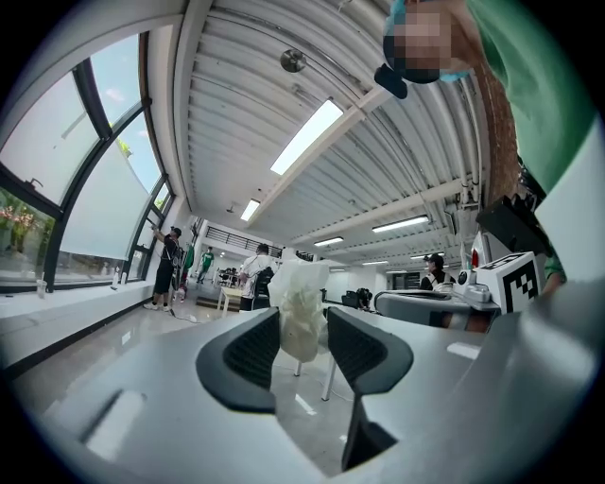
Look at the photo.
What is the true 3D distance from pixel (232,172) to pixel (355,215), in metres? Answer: roughly 2.835 m
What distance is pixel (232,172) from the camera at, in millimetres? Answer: roughly 2433 mm
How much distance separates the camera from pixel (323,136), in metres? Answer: roughly 1.451 m
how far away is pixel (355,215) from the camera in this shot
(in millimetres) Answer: roughly 3249 mm
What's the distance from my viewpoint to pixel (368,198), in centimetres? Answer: roughly 260.8 cm
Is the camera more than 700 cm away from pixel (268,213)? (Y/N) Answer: N
